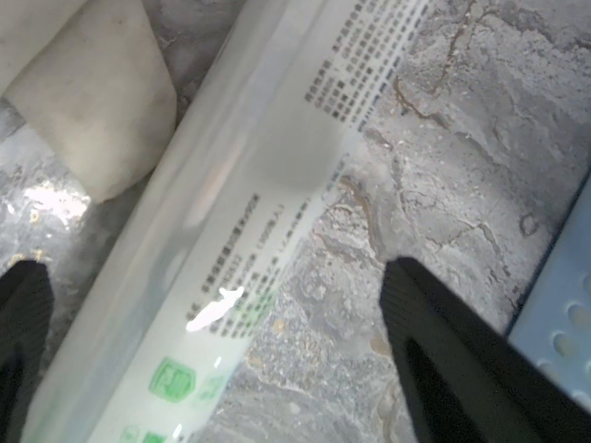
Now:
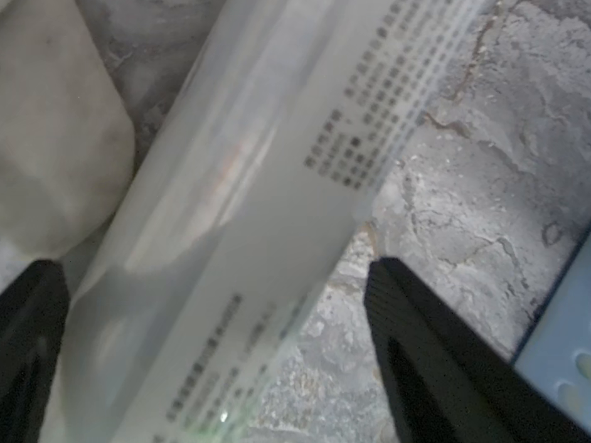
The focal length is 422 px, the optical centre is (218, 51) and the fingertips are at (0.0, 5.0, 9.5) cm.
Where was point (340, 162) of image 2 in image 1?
[330, 99]
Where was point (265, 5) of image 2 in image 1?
out of view
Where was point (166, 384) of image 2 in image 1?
[203, 262]
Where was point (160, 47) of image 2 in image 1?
[197, 35]
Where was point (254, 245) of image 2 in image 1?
[269, 159]
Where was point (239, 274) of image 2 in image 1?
[258, 180]
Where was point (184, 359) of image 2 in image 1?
[216, 243]
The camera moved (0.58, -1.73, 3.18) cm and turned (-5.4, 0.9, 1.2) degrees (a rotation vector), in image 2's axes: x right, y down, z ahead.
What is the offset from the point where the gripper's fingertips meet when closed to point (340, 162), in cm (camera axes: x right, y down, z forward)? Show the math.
Same point in image 1: (330, 99)
Lens distortion: small
Corrected for the turn = (330, 99) rotated by (5.4, -0.9, -1.2) degrees = (323, 57)
Parallax in y = 57 − 162 = -105 px
Pixels from centre = 57 − 51 = 6 px
Depth = (focal length × move down − pixels from centre × move ahead) / parallax = (422 × (-1.73) − 6 × 3.18) / (-105) = (-730.06 − 19.08) / (-105) = -749.14 / (-105) = 7.1 cm
Right of the camera = (x − centre x) × depth / focal length = (340 − 218) × 7.1 / 422 = 2.1 cm
Down from the camera = (y − centre y) × depth / focal length = (162 − 51) × 7.1 / 422 = 1.9 cm
From the fingertips = (right, down, depth) − fingertips = (2.1, 1.9, 7.1) − (0.0, 5.0, 9.5) = (2.1, -3.1, -2.4) cm
Between the fingers? no
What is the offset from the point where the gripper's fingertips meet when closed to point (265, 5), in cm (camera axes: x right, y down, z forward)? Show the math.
Same point in image 1: out of view, so can't triangulate
Depth by eye ≈ 8.0 cm
Right of the camera = (x − centre x) × depth / focal length = (265 − 218) × 8.0 / 422 = 0.9 cm
Down from the camera = (y − centre y) × depth / focal length = (5 − 51) × 8.0 / 422 = -0.9 cm
From the fingertips = (right, down, depth) − fingertips = (0.9, -0.9, 8.0) − (0.0, 5.0, 9.5) = (0.9, -5.9, -1.5) cm
Between the fingers? no
